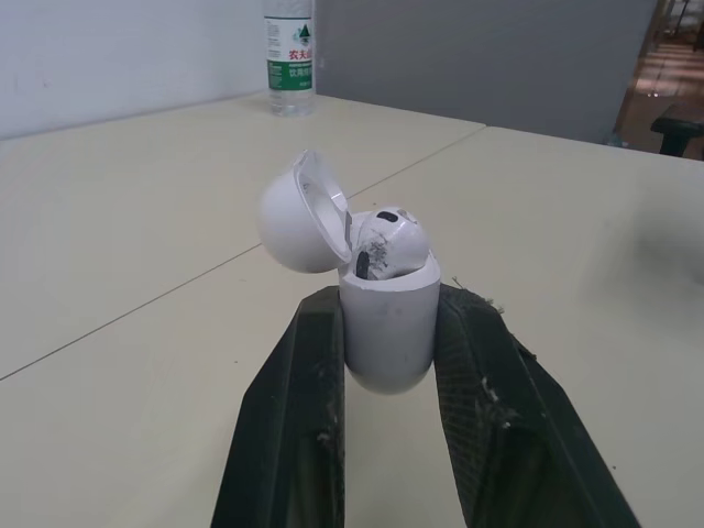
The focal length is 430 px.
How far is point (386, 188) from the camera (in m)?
0.396
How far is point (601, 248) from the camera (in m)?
0.305
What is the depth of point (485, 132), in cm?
57.5
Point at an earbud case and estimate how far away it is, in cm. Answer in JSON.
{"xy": [385, 331], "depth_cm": 8.0}
